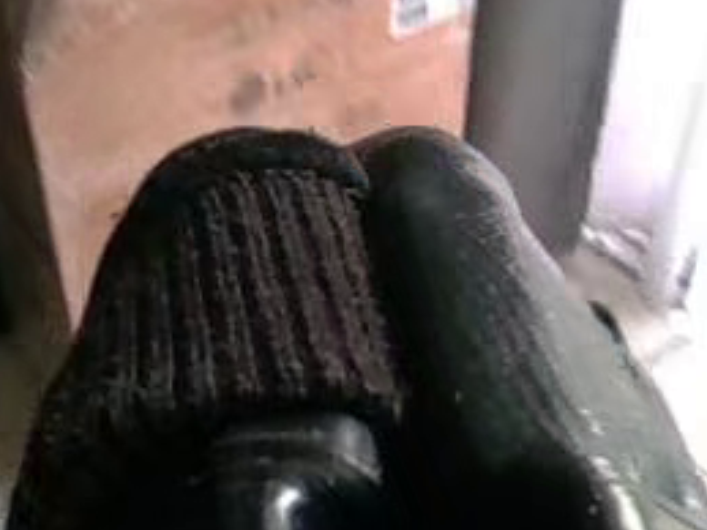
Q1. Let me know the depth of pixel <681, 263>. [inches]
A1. 44.1 in.

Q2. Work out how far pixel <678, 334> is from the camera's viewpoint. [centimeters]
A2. 114.2 cm.

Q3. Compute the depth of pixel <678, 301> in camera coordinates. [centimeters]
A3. 115.2 cm.

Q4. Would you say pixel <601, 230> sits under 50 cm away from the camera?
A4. No.

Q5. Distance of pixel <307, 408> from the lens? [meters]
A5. 0.064 m.

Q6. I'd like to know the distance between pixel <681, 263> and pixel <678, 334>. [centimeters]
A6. 7.4 cm.

